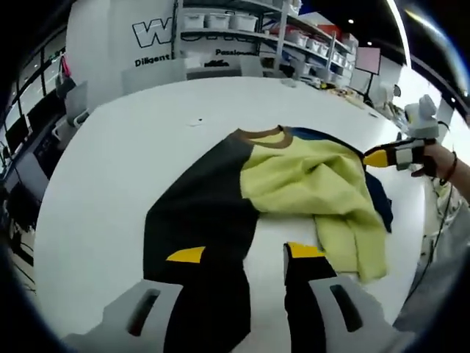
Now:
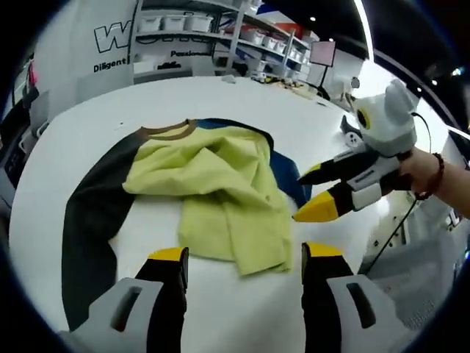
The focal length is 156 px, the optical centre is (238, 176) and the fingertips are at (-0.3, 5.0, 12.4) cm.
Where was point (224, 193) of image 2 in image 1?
[349, 213]
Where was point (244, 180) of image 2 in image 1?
[366, 201]
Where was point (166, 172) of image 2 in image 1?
[298, 188]
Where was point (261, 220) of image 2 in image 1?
[376, 237]
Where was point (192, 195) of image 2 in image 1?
[330, 215]
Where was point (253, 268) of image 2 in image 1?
[370, 277]
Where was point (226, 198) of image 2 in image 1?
[351, 217]
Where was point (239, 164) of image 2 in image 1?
[352, 183]
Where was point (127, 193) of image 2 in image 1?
[257, 210]
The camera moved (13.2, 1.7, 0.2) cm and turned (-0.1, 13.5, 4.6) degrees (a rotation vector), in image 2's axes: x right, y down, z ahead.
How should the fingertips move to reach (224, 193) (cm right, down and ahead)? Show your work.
Match in image 1: (349, 213)
Lens distortion: too large to triangulate
Depth ≈ 20.1 cm
Right of the camera = (x − centre x) × depth / focal length = (224 − 238) × 20.1 / 156 = -1.8 cm
Down from the camera = (y − centre y) × depth / focal length = (193 − 176) × 20.1 / 156 = 2.2 cm
Offset = (right, down, depth) − fingertips = (-1.8, 2.2, 20.1) − (-0.3, 5.0, 12.4) = (-1.5, -2.8, 7.7) cm
Between the fingers? no
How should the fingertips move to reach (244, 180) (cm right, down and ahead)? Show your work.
Match in image 1: (366, 201)
Lens distortion: too large to triangulate
Depth ≈ 19.1 cm
Right of the camera = (x − centre x) × depth / focal length = (244 − 238) × 19.1 / 156 = 0.7 cm
Down from the camera = (y − centre y) × depth / focal length = (180 − 176) × 19.1 / 156 = 0.5 cm
Offset = (right, down, depth) − fingertips = (0.7, 0.5, 19.1) − (-0.3, 5.0, 12.4) = (1.0, -4.5, 6.7) cm
Between the fingers? no
